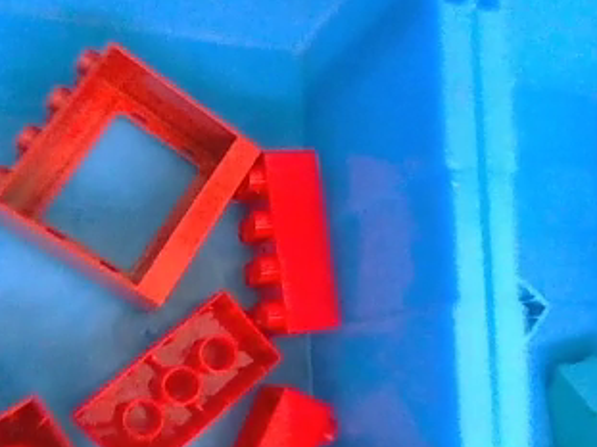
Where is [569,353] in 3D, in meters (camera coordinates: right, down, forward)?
(0.124, 0.059, 0.329)

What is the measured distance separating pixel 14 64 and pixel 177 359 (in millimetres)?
113

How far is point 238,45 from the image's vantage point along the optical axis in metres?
0.300

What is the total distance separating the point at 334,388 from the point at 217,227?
0.241 feet

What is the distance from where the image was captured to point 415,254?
21.6 cm

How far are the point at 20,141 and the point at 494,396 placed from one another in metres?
0.164

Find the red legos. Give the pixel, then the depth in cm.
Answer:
(179, 386), 25.5 cm

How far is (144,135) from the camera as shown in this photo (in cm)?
28.8

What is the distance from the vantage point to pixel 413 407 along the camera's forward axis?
212mm

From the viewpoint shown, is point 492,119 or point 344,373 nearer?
point 492,119

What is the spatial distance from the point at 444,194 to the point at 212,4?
0.383ft

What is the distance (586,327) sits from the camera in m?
0.334

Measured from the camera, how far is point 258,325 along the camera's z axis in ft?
0.874

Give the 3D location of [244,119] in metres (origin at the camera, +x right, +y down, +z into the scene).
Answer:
(-0.019, -0.038, 0.299)

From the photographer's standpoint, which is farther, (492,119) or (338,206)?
(338,206)

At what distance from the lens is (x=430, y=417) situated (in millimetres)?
202

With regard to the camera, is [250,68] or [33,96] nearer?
[33,96]

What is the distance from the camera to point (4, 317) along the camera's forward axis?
0.859ft
